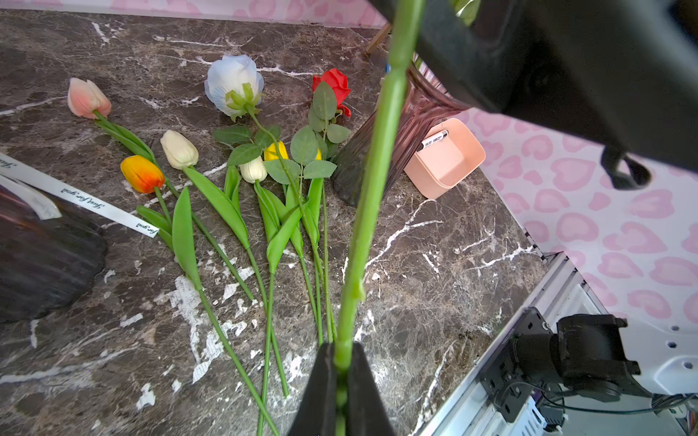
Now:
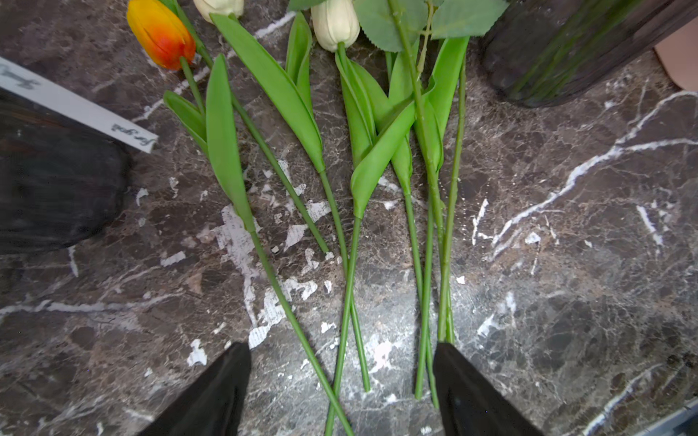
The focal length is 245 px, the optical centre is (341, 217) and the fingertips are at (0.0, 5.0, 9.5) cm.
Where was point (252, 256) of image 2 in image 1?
[198, 309]
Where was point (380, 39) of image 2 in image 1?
[278, 178]
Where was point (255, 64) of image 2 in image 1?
[206, 190]
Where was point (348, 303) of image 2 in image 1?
[269, 333]
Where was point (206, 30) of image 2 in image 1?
[170, 171]
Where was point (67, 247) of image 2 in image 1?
[30, 323]
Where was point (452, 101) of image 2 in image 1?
[320, 207]
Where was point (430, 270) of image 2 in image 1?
[320, 303]
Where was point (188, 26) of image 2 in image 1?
[160, 170]
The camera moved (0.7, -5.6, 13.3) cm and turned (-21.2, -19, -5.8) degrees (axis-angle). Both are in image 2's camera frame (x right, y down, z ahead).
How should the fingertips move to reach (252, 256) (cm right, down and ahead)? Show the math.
Same point in image 1: (198, 309)
Lens distortion: small, but non-square pixels can throw off triangulation
Estimated depth ≈ 19.1 cm
Right of the camera = (x - centre x) × depth / focal length = (252 - 341) × 19.1 / 245 = -6.9 cm
Down from the camera = (y - centre y) × depth / focal length = (256 - 217) × 19.1 / 245 = 3.0 cm
Offset = (right, down, depth) - fingertips = (-6.9, 3.0, 19.1) - (0.0, 5.0, 9.5) = (-6.9, -2.0, 9.6) cm
Between the fingers? no
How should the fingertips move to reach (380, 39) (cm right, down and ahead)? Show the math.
Same point in image 1: (278, 178)
Lens distortion: small, but non-square pixels can throw off triangulation
Estimated depth ≈ 17.9 cm
Right of the camera ≈ 2.9 cm
Down from the camera ≈ -12.2 cm
Offset = (right, down, depth) - fingertips = (2.9, -12.2, 17.9) - (0.0, 5.0, 9.5) = (2.9, -17.2, 8.4) cm
Between the fingers? no
